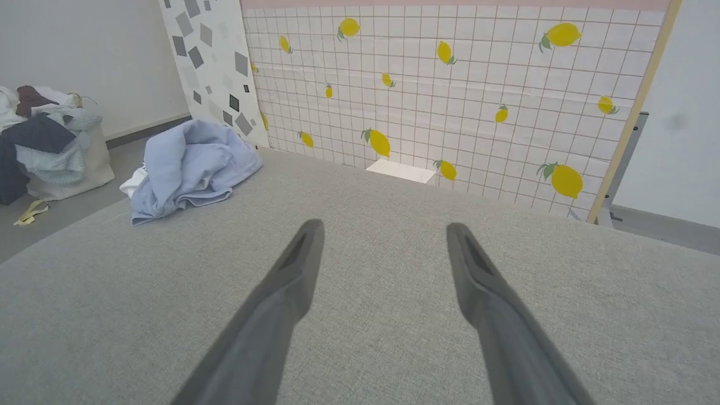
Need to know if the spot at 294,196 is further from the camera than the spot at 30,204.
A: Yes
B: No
B: No
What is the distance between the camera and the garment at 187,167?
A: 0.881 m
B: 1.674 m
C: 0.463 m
C: 0.463 m
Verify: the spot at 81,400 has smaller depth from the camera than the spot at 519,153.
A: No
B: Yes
B: Yes
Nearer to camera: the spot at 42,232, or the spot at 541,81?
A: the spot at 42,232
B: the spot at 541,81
B: the spot at 541,81
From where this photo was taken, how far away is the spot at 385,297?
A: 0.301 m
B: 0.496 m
A: 0.301 m
